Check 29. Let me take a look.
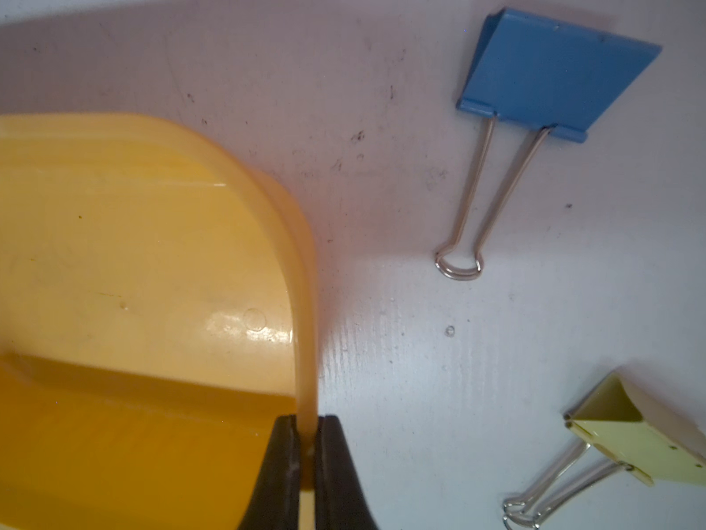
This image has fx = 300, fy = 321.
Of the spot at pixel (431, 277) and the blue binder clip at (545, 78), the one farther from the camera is the spot at pixel (431, 277).
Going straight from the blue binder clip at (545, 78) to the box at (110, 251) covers 215 mm.
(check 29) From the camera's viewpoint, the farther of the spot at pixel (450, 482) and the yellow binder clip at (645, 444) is the spot at pixel (450, 482).
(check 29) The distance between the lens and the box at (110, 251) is 148 mm.
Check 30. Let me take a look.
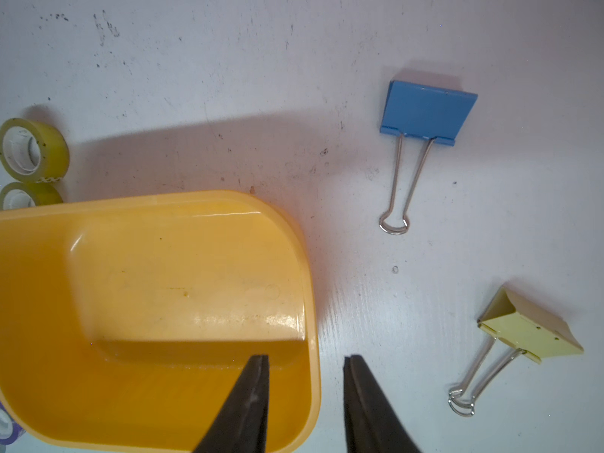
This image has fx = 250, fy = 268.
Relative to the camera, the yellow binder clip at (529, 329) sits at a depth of 168 mm.
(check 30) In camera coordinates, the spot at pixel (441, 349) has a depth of 201 mm.
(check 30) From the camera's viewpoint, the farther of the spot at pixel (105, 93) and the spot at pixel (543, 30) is the spot at pixel (105, 93).
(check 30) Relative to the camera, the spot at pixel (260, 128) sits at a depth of 199 mm.
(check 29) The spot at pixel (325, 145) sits 140 mm from the camera.
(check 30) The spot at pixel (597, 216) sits 166 mm from the camera.
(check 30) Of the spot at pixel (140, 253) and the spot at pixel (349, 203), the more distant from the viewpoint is the spot at pixel (140, 253).
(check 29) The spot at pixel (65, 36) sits 130 mm from the camera.
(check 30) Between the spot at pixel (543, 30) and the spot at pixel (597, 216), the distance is 122 mm.
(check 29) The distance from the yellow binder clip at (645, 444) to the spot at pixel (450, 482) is 93 mm.
